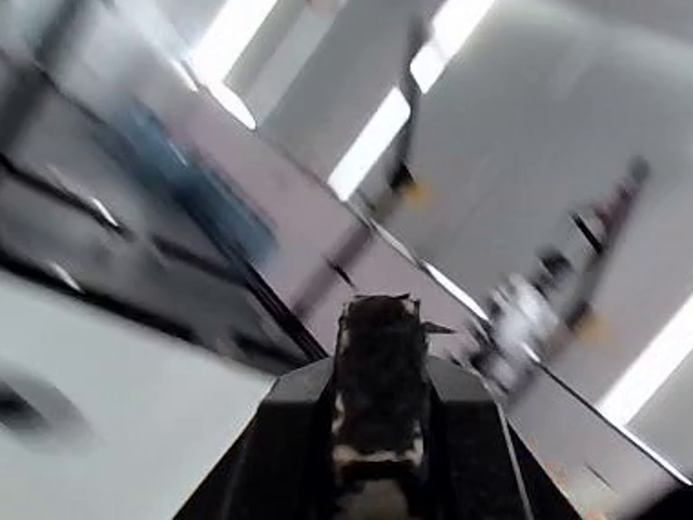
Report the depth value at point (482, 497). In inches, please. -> Roughly 2.3 inches.
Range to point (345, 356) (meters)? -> Estimated at 0.074 meters.
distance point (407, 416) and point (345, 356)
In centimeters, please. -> That's roughly 1.3 centimeters.
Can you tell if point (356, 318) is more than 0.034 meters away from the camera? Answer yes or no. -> Yes.
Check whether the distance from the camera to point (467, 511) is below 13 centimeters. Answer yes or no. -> Yes.
